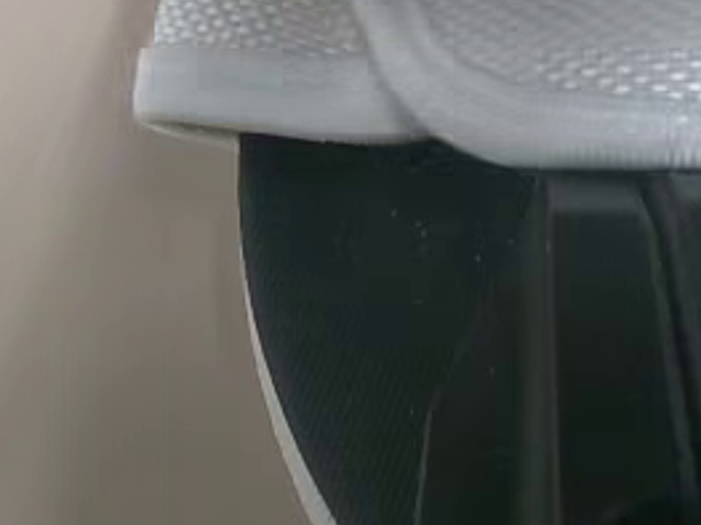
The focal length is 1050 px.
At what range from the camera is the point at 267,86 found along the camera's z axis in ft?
0.33

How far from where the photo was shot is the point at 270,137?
10.6cm

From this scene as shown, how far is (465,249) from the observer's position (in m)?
0.10

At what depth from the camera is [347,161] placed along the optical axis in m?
0.10

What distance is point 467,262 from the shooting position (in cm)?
9.7

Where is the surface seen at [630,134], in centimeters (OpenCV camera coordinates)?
(2.3, -1.0, 8.3)

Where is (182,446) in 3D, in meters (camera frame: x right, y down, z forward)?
(-0.017, 0.019, 0.119)

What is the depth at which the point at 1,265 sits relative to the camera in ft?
0.47

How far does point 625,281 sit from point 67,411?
0.08 meters

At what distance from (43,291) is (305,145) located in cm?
4.9

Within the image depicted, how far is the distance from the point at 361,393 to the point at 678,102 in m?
0.04

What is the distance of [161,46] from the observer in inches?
4.29

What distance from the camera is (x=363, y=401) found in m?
0.10

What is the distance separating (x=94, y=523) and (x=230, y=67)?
0.168 ft

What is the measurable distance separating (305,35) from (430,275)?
1.00 inches

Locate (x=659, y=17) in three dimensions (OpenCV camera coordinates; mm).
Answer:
(26, -21, 84)

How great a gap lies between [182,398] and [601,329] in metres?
0.07

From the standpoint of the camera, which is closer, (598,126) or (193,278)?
(598,126)

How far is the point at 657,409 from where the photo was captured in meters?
0.06
